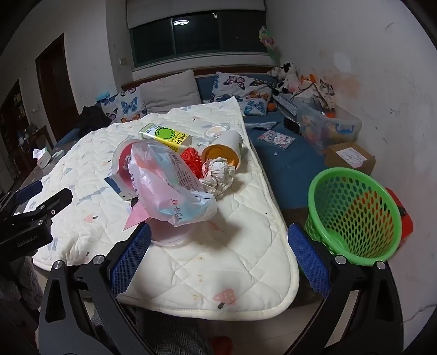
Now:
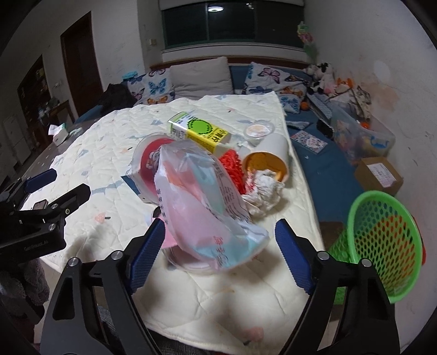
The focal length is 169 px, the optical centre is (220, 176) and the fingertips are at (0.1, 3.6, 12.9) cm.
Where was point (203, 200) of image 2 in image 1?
[163, 177]
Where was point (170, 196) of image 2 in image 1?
[139, 176]
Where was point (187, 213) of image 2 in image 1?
[151, 185]
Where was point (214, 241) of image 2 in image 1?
[171, 203]
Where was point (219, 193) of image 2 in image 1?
[174, 171]
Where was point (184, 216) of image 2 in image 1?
[149, 188]
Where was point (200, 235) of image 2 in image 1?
[161, 199]
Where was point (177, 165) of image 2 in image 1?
[143, 155]
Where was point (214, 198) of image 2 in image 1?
[170, 174]
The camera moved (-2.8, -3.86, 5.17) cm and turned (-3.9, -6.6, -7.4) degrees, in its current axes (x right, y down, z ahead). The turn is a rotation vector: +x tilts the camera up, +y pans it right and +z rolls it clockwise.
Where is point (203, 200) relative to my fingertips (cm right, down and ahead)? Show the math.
Match in image 1: (163, 177)
Lens distortion: small
Corrected for the turn = (163, 177) rotated by (3.9, 6.6, 7.4) degrees = (185, 160)
Parallax in y = 160 - 200 = -40 px
Pixels from centre = 160 - 176 = -16 px
Depth = (focal length * move down - pixels from centre * move ahead) / parallax = (169 * (-3.86) - (-16) * 5.17) / (-40) = (-652.34 - (-82.72)) / (-40) = -569.62 / (-40) = 14.2 cm
Right of the camera = (x - centre x) * depth / focal length = (203 - 220) * 14.2 / 169 = -1.4 cm
Down from the camera = (y - centre y) * depth / focal length = (200 - 176) * 14.2 / 169 = 2.0 cm
From the fingertips = (right, down, depth) - fingertips = (-1.4, 2.0, 14.2) - (0.1, 3.6, 12.9) = (-1.5, -1.6, 1.3) cm
Between the fingers? no
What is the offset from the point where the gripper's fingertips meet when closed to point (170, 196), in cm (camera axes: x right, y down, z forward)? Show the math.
Match in image 1: (139, 176)
Lens distortion: small
Corrected for the turn = (139, 176) rotated by (3.9, 6.6, 7.4) degrees = (163, 156)
Parallax in y = 156 - 196 = -40 px
Pixels from centre = 156 - 176 = -20 px
Depth = (focal length * move down - pixels from centre * move ahead) / parallax = (169 * (-3.86) - (-20) * 5.17) / (-40) = (-652.34 - (-103.4)) / (-40) = -548.94 / (-40) = 13.7 cm
Right of the camera ≈ -4.2 cm
Down from the camera ≈ 1.7 cm
From the fingertips = (right, down, depth) - fingertips = (-4.2, 1.7, 13.7) - (0.1, 3.6, 12.9) = (-4.3, -1.9, 0.8) cm
Between the fingers? maybe
